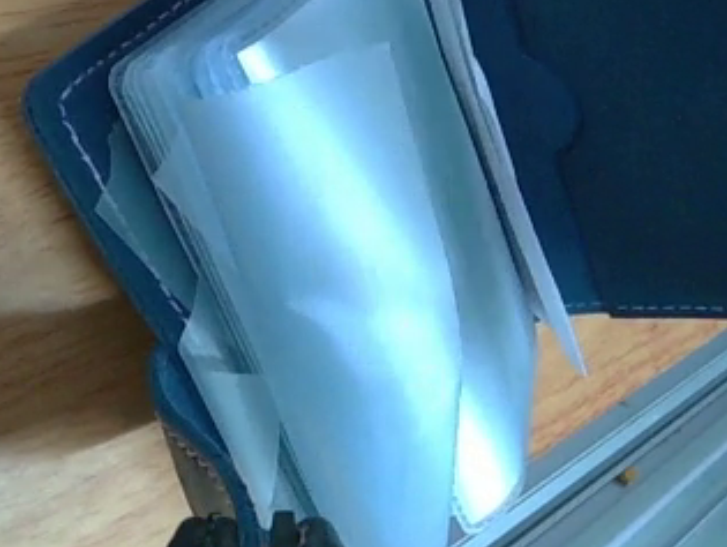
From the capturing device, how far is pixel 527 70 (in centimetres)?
16.6

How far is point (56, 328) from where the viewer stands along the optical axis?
124mm

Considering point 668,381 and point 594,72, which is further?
point 668,381

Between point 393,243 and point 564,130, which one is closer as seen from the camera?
point 393,243

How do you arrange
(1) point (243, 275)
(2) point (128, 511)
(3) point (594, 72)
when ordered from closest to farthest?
(1) point (243, 275) → (2) point (128, 511) → (3) point (594, 72)

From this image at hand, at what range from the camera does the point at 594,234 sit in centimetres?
18.4

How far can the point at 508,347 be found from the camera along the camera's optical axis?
16.5 cm

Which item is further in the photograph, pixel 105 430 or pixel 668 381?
pixel 668 381

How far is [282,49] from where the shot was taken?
114 mm

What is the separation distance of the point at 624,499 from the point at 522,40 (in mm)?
154

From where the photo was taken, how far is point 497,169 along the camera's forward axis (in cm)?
16.3

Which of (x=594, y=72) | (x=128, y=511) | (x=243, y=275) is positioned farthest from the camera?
(x=594, y=72)

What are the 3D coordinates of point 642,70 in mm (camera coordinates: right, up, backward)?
(46, 34, -156)

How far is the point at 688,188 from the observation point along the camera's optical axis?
0.166m

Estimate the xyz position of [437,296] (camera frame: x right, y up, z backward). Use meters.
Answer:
(0.010, -0.003, -0.127)

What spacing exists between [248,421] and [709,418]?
0.713ft

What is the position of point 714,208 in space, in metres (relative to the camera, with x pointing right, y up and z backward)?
(0.061, 0.011, -0.167)

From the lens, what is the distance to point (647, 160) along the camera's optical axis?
16.7 centimetres

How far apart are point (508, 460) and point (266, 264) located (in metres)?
0.069

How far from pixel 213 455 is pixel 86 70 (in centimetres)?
5.5

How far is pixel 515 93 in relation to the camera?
16.7 centimetres

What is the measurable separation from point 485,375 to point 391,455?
1.40 inches

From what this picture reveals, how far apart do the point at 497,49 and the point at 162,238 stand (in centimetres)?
7.6
